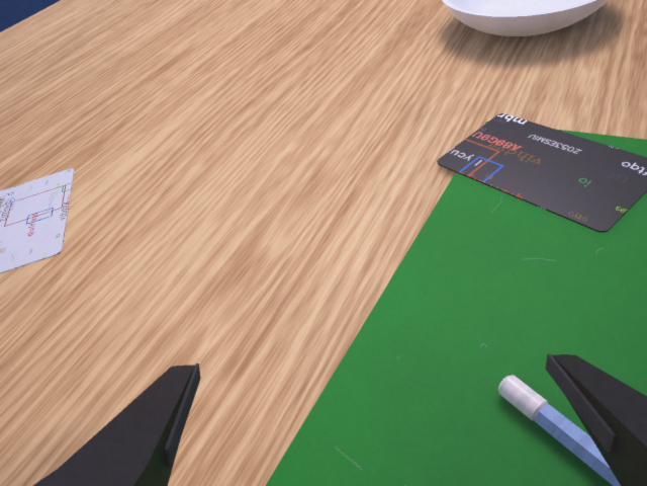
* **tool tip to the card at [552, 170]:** 16.1 centimetres
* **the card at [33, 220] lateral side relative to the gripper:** left
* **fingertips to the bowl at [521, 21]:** 11.2 centimetres to the right, 8.7 centimetres up, 23.2 centimetres forward
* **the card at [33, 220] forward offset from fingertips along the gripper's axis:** 18.3 centimetres
